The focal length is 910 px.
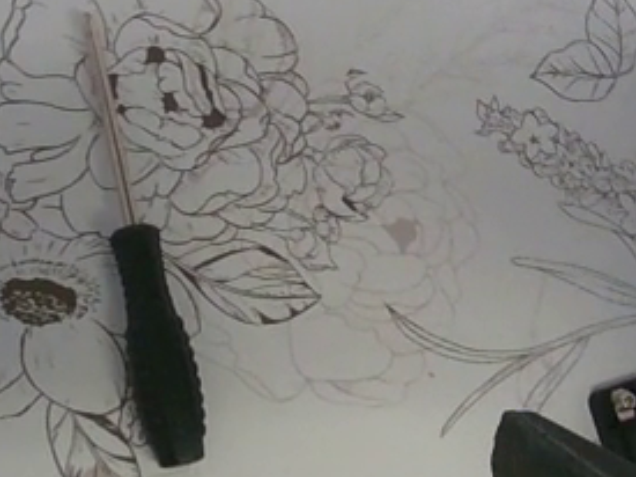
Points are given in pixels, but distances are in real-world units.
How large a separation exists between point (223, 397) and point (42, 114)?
0.349 ft

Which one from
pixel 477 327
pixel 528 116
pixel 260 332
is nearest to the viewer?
pixel 260 332

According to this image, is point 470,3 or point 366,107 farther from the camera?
point 470,3

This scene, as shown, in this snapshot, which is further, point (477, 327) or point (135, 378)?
point (477, 327)

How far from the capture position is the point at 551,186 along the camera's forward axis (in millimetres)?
357

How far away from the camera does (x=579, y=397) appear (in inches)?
13.23

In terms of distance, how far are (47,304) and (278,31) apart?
12.9cm

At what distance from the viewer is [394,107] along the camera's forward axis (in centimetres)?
33.8

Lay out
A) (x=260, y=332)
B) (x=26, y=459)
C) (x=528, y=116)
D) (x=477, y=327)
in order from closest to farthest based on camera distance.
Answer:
(x=26, y=459) < (x=260, y=332) < (x=477, y=327) < (x=528, y=116)

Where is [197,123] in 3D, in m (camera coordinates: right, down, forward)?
(-0.041, -0.038, 0.306)

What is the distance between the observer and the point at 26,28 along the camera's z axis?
0.955 ft

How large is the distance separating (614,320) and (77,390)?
203mm

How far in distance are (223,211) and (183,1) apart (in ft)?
0.25

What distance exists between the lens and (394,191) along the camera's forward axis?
0.33 meters

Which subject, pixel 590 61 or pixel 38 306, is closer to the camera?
pixel 38 306

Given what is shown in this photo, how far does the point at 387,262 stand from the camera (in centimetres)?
32.0

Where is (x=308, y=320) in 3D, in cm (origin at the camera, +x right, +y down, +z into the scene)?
(-0.4, 2.8, 30.2)

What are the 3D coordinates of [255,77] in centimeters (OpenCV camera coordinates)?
(-2.2, -5.5, 31.9)

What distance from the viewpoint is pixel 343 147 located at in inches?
12.80

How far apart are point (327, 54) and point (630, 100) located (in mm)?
133

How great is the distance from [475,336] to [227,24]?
0.458 feet

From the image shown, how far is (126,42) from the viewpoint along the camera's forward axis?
303 mm

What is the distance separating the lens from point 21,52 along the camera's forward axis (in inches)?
11.34
